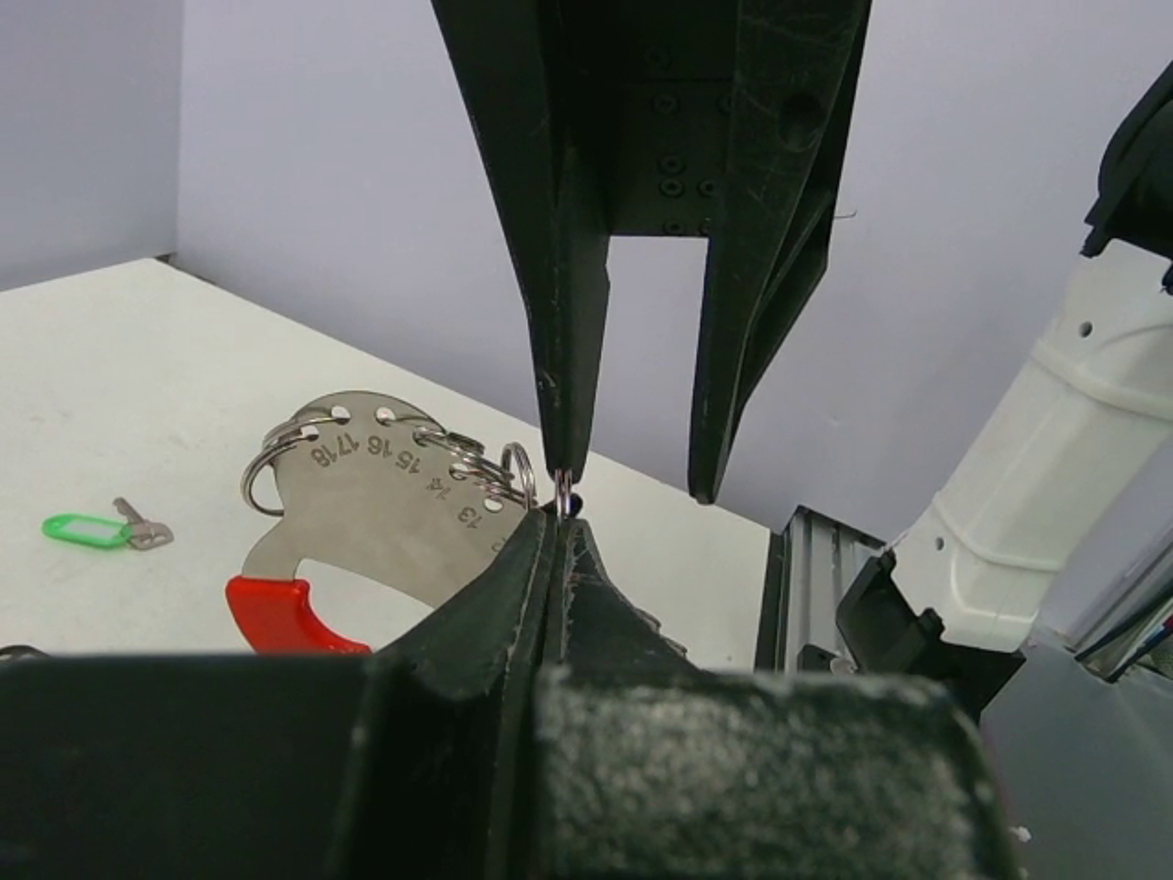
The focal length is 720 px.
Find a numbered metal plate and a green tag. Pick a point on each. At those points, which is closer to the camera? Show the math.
Numbered metal plate: pixel (372, 495), depth ≈ 15.5 cm
Green tag: pixel (66, 527), depth ≈ 42.7 cm
Depths: 15.5 < 42.7
Closer: numbered metal plate
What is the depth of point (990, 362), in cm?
61.1
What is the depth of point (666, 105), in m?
0.161
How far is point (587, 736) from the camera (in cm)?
3.2
